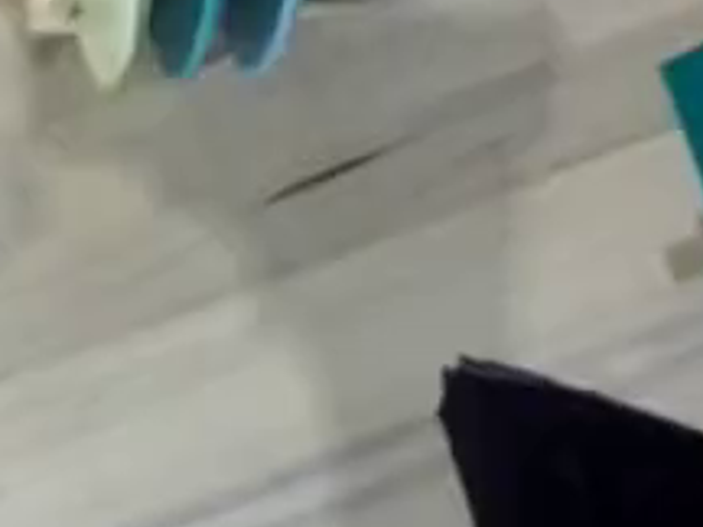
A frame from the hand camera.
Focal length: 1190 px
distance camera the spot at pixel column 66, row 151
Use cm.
I'd say 45.3 centimetres.
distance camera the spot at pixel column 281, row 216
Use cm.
I'd say 47.7 centimetres.
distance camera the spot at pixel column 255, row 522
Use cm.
I'd say 50.4 centimetres.
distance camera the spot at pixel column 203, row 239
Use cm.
I'd say 47.2 centimetres.
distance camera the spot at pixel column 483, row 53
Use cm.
I'd say 47.9 centimetres.
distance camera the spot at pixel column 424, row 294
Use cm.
I'd say 49.6 centimetres.
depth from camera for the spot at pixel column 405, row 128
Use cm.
47.9 centimetres or so.
